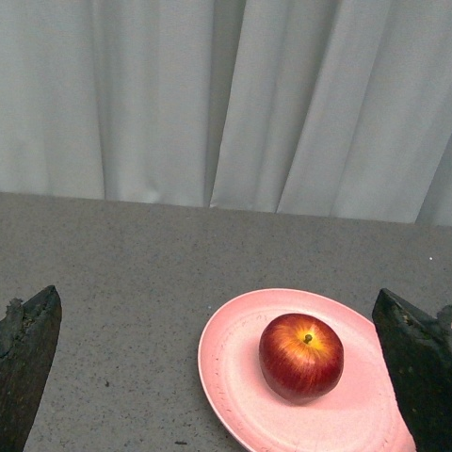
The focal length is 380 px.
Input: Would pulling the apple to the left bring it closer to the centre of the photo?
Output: yes
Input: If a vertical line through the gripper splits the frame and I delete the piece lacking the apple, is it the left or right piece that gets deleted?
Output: left
